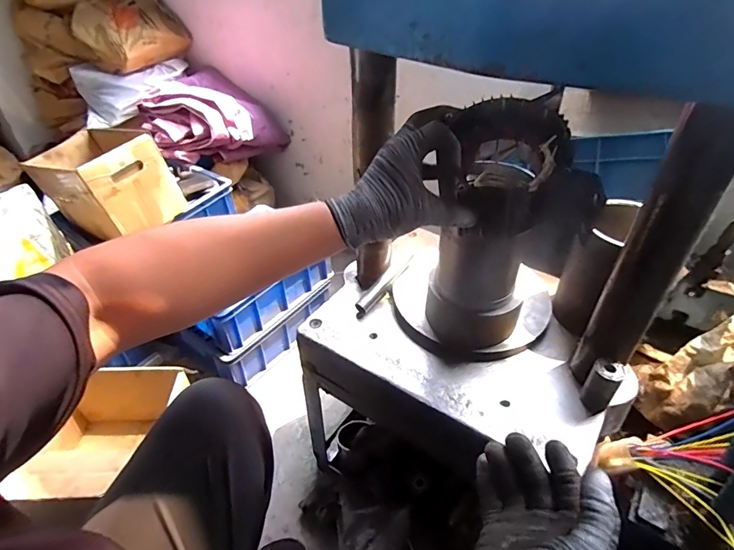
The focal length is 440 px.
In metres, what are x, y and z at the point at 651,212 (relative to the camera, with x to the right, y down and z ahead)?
(0.309, -0.068, 0.479)

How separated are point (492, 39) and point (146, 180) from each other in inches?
34.92

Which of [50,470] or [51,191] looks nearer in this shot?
[50,470]

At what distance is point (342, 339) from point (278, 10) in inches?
43.57

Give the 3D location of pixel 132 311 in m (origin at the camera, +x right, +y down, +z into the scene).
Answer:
(-0.204, 0.032, 0.383)

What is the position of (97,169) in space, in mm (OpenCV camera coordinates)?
(-577, -227, 946)

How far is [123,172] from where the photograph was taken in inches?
38.45

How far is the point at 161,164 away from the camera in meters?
1.072

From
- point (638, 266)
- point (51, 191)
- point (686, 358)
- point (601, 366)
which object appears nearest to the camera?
point (638, 266)

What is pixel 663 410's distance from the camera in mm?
699

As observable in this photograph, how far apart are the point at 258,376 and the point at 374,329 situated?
58.3 cm

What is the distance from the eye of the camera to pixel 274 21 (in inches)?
53.64

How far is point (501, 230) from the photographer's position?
492 millimetres

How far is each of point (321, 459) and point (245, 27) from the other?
1.341 meters

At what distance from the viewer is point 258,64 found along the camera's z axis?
149.2cm

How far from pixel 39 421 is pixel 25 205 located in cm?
87.3

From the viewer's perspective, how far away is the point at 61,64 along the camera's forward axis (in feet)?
5.044

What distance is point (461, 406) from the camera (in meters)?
0.621

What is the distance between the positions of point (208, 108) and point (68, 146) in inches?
14.83

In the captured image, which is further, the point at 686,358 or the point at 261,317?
the point at 261,317

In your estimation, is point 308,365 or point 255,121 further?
point 255,121

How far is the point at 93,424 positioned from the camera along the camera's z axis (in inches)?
42.73

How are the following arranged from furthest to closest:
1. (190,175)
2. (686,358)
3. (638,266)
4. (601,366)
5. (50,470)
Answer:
(190,175), (50,470), (686,358), (601,366), (638,266)
